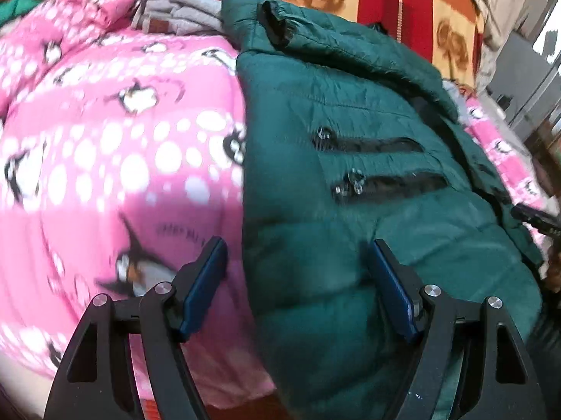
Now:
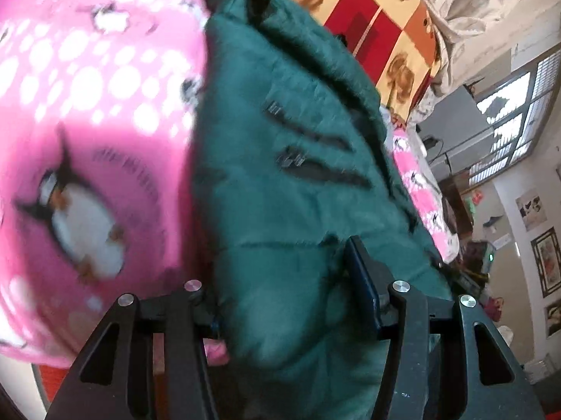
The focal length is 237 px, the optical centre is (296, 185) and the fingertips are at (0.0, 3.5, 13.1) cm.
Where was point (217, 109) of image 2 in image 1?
[259, 161]
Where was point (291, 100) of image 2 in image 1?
[341, 117]
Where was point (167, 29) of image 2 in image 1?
[196, 88]
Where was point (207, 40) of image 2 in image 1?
[240, 83]
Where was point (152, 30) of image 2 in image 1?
[181, 95]
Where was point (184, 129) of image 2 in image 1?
[236, 187]
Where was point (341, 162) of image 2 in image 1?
[409, 167]
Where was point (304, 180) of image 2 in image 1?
[364, 207]
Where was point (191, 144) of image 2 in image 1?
[243, 203]
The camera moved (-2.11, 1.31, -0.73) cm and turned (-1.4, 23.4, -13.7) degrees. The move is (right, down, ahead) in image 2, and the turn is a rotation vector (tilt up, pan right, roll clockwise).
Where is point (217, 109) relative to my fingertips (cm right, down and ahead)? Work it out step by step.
In image 1: (259, 161)
Lens distortion: too large to triangulate
Depth: about 12.4 cm
Right of the camera: about -4.5 cm
Down from the camera: about -4.3 cm
From the fingertips = (right, down, depth) - fingertips = (-4.5, -4.3, 12.4) - (0.0, 3.5, 13.1) = (-4.5, -7.8, -0.7) cm
Between the fingers? no
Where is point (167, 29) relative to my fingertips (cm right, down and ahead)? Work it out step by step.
In image 1: (196, 88)
Lens distortion: too large to triangulate
Depth: about 13.0 cm
Right of the camera: about -9.7 cm
Down from the camera: about -11.8 cm
From the fingertips = (right, down, depth) - fingertips = (-9.7, -11.8, 13.0) - (0.0, 3.5, 13.1) = (-9.7, -15.3, -0.1) cm
Between the fingers? no
